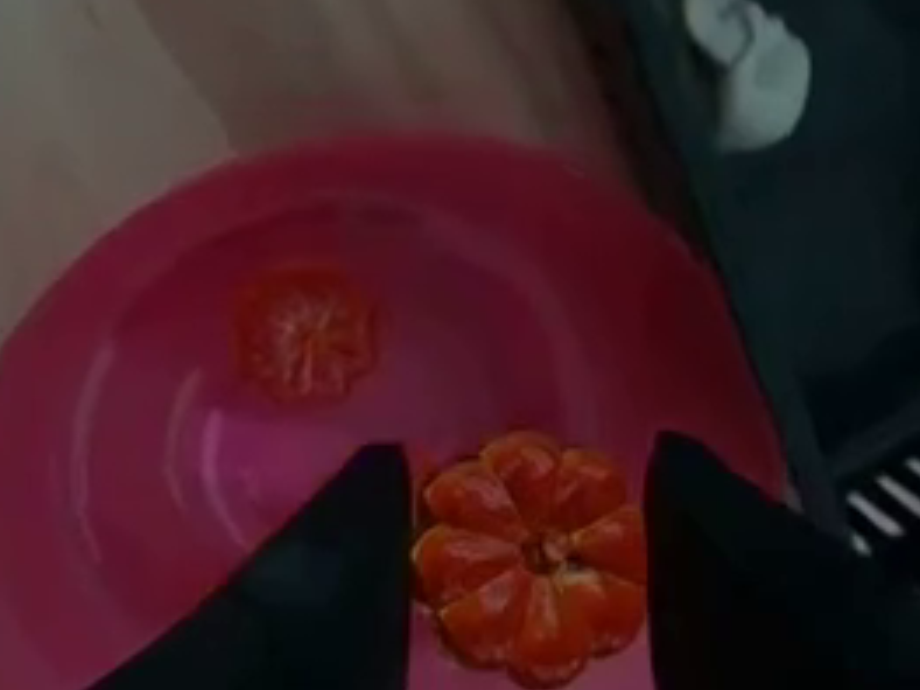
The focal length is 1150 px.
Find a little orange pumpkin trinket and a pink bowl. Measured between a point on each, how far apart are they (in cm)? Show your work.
Little orange pumpkin trinket: at (529, 541), depth ≈ 10.0 cm
Pink bowl: at (127, 467), depth ≈ 17.7 cm
Offset in the image plane ≈ 5.3 cm
Depth offset = 17.7 - 10.0 = 7.7 cm
Straight-line distance = sqrt(offset in the image plane^2 + depth offset^2) = sqrt(5.3^2 + 7.7^2) = 9.3 cm
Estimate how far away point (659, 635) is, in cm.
9.6
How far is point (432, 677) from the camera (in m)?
0.202
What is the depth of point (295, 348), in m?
0.182
